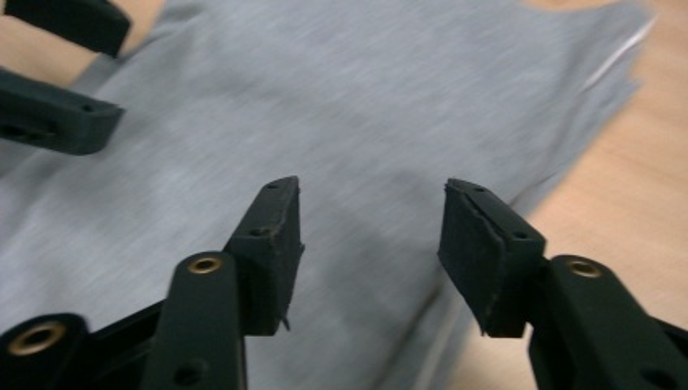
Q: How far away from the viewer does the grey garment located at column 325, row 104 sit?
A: approx. 6.4 in
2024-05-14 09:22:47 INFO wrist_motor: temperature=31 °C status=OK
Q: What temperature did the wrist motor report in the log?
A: The wrist motor reported a temperature of 31 °C.
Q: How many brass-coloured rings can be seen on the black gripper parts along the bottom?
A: Three
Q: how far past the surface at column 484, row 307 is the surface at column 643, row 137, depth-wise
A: approx. 3.2 in
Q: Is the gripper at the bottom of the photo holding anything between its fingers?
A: No, nothing
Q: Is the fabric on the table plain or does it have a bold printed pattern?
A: Plain, no bold print
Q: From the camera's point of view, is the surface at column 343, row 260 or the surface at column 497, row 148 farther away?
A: the surface at column 497, row 148
